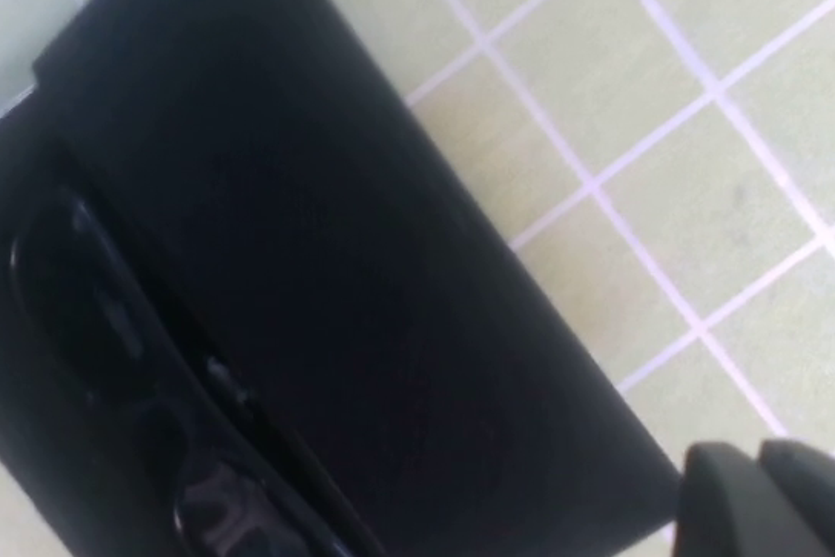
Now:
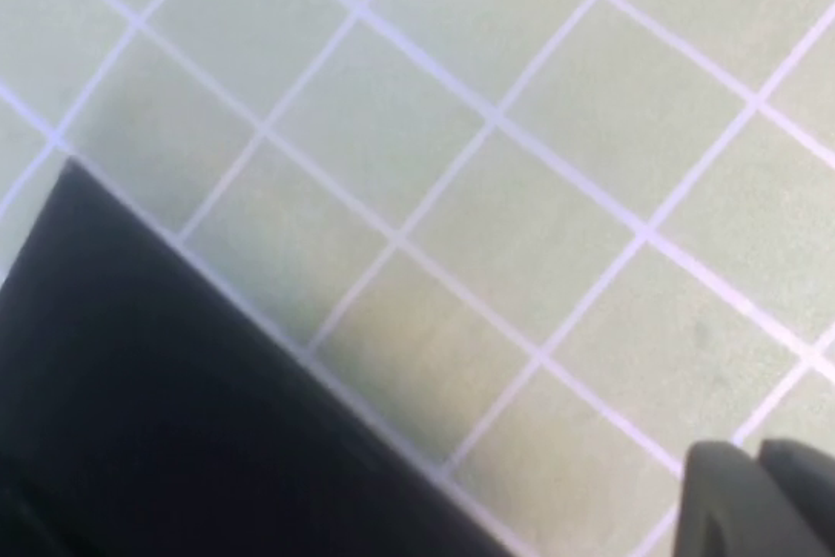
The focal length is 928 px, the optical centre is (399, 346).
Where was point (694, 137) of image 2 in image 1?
[781, 12]
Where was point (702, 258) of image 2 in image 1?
[758, 127]
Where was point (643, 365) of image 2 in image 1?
[682, 213]
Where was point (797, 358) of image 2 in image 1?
[813, 235]
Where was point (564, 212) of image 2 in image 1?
[646, 54]
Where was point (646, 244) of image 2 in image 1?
[713, 102]
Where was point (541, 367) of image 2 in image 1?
[589, 196]
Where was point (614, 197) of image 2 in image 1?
[696, 50]
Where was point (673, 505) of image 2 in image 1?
[675, 340]
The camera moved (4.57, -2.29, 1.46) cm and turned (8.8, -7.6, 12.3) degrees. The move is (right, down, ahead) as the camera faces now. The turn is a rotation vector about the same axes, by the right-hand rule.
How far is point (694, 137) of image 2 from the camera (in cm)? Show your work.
Same point in image 1: (781, 12)
Lens distortion: small
With the camera's turn undone = (781, 12) rotated by (-8.8, 7.6, -12.3) degrees = (842, 64)
Disparity in x = 842 - 694 = 148 px
Pixels from centre = 842 - 399 = 443 px
Depth = (focal length × move right - pixels from centre × move ahead) / disparity = (928 × 4.57 - 443 × 1.46) / 148 = (4240.96 - 646.78) / 148 = 3594.18 / 148 = 24.3 cm
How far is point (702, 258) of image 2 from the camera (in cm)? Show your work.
Same point in image 1: (758, 127)
Lens distortion: small
With the camera's turn undone = (758, 127) rotated by (-8.8, 7.6, -12.3) degrees = (851, 178)
Disparity in x = 851 - 702 = 149 px
Pixels from centre = 851 - 399 = 452 px
Depth = (focal length × move right - pixels from centre × move ahead) / disparity = (928 × 4.57 - 452 × 1.46) / 149 = (4240.96 - 659.92) / 149 = 3581.04 / 149 = 24.0 cm
